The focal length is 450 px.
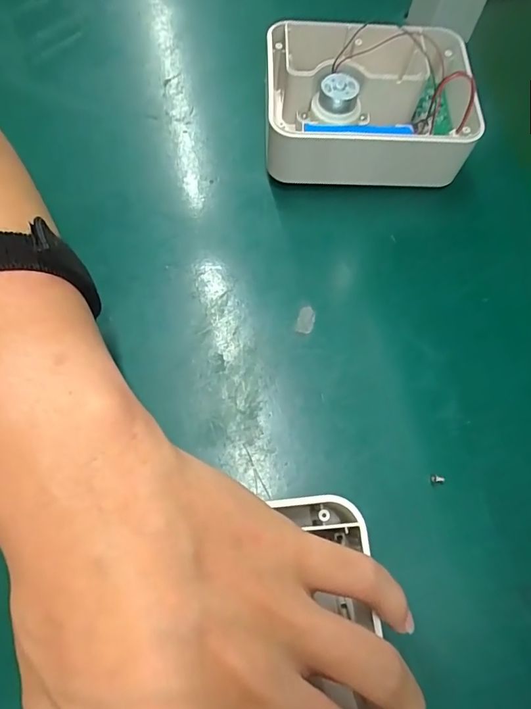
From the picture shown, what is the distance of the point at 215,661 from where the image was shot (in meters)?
0.130

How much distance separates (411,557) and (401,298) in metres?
0.143

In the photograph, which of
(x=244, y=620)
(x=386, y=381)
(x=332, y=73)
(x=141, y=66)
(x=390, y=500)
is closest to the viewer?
(x=244, y=620)

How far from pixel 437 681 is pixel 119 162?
1.100 feet

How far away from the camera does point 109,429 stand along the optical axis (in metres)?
0.146

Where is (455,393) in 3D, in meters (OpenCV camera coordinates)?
(0.105, 0.022, 0.248)

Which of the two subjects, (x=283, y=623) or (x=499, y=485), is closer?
(x=283, y=623)

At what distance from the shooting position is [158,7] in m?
0.366

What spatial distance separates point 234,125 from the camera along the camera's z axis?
319mm

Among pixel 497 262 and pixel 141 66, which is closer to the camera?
pixel 497 262

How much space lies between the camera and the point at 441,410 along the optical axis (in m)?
0.244

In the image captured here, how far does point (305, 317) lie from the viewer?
0.863ft

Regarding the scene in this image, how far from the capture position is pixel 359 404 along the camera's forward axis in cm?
24.5

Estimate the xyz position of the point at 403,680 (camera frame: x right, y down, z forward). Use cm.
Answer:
(4.4, 10.5, 14.5)

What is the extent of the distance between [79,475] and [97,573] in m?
0.029

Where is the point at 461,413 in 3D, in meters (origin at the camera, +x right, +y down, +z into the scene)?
(0.106, 0.032, 0.244)

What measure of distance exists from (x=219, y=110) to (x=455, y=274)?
0.666ft

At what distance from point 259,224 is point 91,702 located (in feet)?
0.804

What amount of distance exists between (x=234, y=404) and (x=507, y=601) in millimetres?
161

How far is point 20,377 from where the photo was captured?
150 mm

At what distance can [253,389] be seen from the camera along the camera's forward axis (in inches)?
9.75

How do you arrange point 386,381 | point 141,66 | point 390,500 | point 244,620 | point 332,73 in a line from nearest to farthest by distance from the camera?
point 244,620 → point 390,500 → point 386,381 → point 332,73 → point 141,66

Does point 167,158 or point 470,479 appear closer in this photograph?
point 470,479
